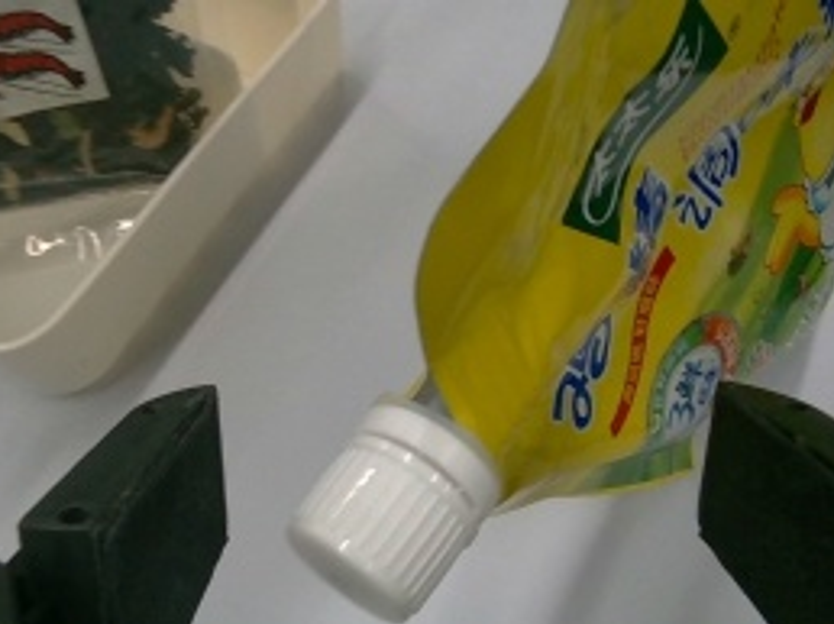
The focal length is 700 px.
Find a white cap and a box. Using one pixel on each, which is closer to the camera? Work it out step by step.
White cap: at (392, 509), depth ~ 8.3 cm
Box: at (11, 305), depth ~ 29.0 cm
Compare the depths: 8.3 < 29.0
Answer: white cap
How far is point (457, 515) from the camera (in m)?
0.085
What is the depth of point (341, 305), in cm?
28.1
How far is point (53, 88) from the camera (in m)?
0.235
